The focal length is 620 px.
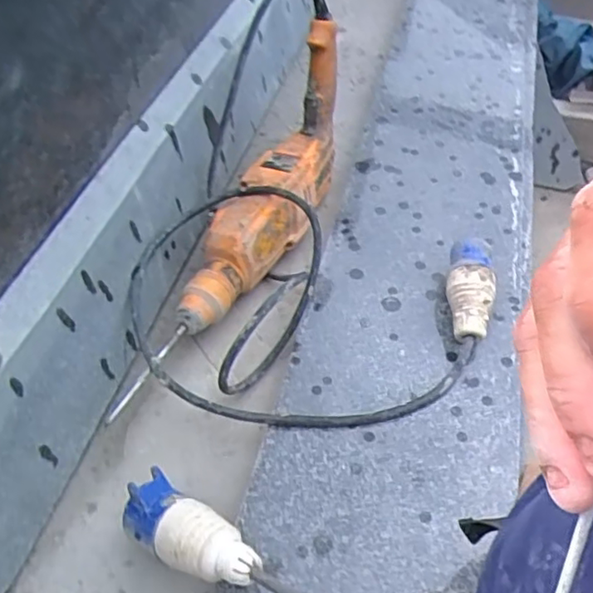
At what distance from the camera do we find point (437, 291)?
658 millimetres

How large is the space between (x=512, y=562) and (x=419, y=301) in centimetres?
36.0

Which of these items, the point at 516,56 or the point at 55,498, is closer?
the point at 55,498

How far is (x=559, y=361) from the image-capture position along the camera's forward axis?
0.153 metres

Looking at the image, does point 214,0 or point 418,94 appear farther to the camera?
point 418,94

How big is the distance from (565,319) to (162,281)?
1.811 ft

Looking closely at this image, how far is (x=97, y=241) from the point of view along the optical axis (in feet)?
1.817

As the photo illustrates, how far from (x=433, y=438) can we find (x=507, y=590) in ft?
0.774

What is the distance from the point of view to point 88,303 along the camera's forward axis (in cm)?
54.7

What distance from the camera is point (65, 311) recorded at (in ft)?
1.696

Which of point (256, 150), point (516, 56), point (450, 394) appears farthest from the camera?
point (516, 56)

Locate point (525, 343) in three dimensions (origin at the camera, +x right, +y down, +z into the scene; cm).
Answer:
(6.5, 1.3, 17.5)

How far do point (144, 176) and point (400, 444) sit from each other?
1.174 ft

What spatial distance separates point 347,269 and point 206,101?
0.908 ft

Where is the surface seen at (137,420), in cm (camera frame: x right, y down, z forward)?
(-15.1, 11.8, 58.7)

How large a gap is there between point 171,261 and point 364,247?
0.216 metres

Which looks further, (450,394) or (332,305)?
(332,305)

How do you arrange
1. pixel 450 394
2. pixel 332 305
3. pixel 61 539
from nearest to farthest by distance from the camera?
pixel 61 539
pixel 450 394
pixel 332 305

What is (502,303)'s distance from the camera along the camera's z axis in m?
0.647

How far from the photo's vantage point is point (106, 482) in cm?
53.8

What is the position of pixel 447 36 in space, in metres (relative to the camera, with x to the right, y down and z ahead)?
(0.248, -0.429, 1.015)

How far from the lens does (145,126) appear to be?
0.642 m

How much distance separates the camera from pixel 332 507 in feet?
1.627
